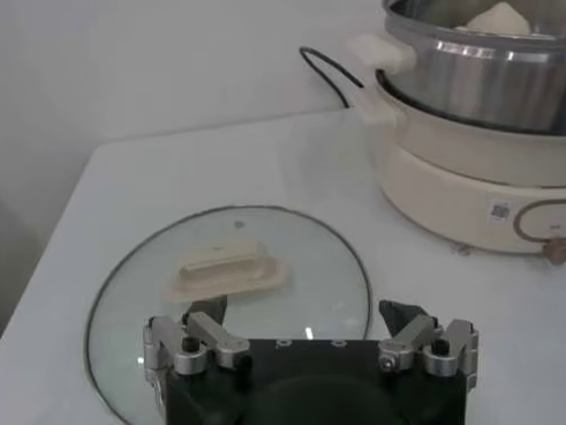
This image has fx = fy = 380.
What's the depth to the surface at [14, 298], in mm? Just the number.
812
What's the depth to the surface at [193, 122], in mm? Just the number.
667
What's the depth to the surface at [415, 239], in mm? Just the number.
433
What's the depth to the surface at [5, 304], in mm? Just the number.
818
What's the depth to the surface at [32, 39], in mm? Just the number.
550
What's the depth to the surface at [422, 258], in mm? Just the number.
411
